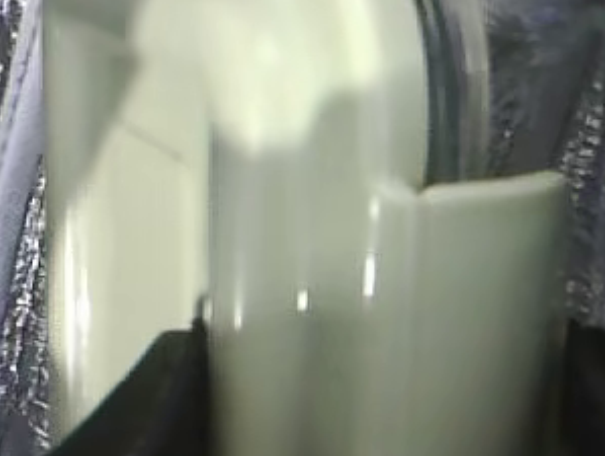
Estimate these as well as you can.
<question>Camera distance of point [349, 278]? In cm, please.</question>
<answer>9.3</answer>
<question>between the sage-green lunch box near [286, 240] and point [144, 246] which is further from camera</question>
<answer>point [144, 246]</answer>
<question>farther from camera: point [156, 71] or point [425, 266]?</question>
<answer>point [156, 71]</answer>
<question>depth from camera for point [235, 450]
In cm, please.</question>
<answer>10.5</answer>
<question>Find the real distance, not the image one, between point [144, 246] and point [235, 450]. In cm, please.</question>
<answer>3.6</answer>
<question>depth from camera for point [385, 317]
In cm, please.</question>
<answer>9.1</answer>
